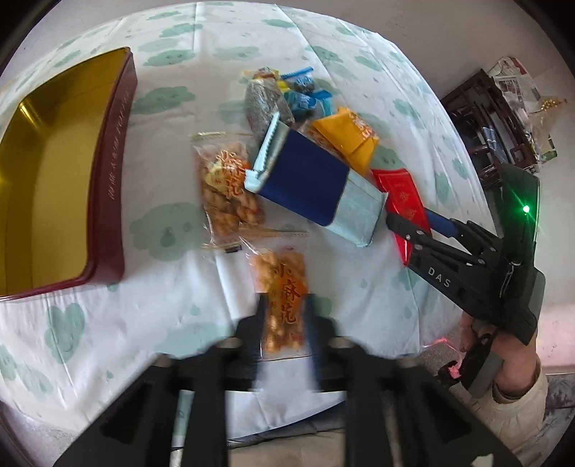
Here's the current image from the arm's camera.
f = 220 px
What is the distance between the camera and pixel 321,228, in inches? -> 7.4 inches
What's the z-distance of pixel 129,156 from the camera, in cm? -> 14.9 centimetres
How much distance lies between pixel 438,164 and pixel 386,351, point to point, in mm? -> 289 millimetres
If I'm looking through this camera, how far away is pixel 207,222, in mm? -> 159 millimetres
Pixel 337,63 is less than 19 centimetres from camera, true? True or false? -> False
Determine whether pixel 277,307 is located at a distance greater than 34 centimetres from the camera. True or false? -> False
